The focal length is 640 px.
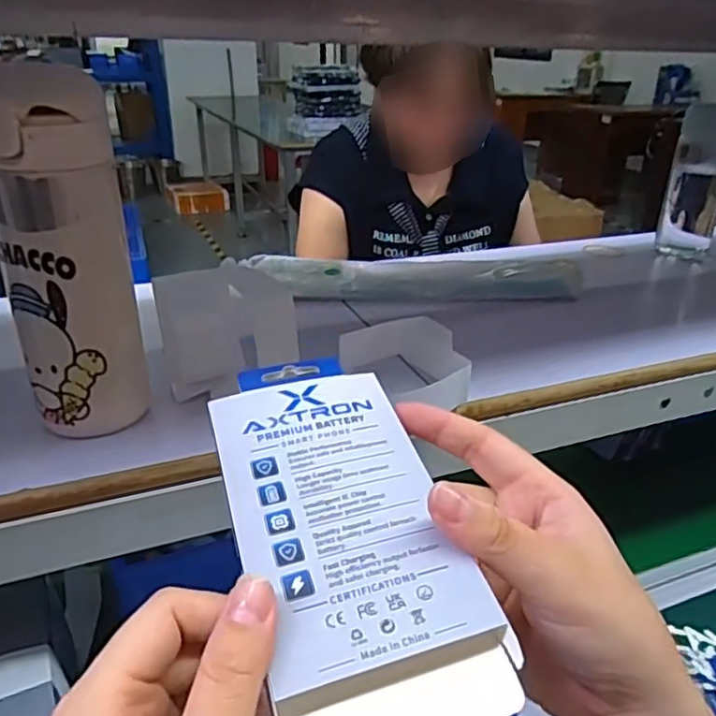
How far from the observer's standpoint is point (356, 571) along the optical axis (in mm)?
218

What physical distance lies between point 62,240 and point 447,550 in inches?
9.66

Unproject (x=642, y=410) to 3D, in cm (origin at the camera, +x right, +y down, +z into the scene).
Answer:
(22.6, 4.2, 50.0)

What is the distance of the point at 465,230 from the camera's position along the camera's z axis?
3.759ft

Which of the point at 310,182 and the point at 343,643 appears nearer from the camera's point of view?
the point at 343,643

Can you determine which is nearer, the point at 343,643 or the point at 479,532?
the point at 343,643

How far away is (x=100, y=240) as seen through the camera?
34.8 cm

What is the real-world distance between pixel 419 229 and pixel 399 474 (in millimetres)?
919

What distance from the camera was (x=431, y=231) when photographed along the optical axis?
1.131 metres

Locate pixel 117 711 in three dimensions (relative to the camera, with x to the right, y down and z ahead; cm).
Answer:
(-7.0, 10.3, 18.4)

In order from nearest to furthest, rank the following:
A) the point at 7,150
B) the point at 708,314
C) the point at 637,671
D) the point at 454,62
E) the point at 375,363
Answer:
the point at 637,671 → the point at 7,150 → the point at 375,363 → the point at 454,62 → the point at 708,314

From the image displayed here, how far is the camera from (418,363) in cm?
47.0

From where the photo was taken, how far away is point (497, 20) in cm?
31.9

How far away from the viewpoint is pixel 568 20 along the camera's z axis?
33.5 centimetres

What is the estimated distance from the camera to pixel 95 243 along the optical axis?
1.131ft

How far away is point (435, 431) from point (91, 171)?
22.1cm

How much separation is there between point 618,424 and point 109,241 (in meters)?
0.392

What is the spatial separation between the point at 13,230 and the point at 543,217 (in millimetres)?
2654

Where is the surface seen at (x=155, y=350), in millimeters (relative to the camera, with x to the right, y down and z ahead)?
(-134, -5, 428)

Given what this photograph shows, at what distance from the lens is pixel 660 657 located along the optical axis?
0.734 ft

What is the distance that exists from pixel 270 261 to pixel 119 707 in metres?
0.466

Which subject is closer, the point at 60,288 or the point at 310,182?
the point at 60,288

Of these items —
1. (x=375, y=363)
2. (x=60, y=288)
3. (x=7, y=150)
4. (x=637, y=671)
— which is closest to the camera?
(x=637, y=671)
